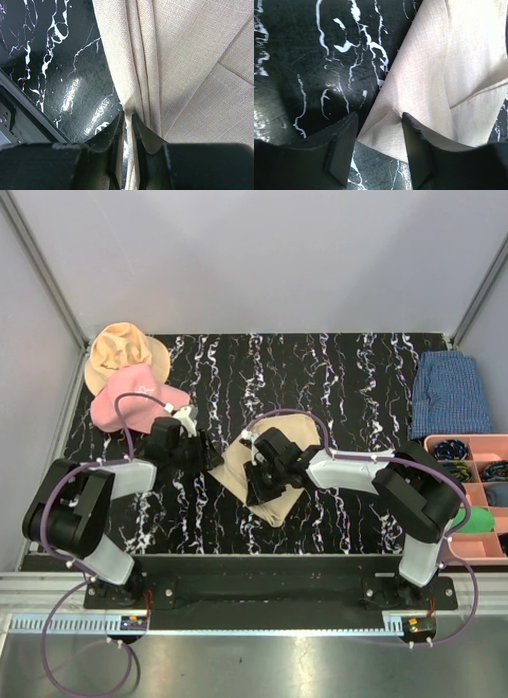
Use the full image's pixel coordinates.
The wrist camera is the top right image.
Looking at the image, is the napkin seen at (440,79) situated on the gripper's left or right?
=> Right.
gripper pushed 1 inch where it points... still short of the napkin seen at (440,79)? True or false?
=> true
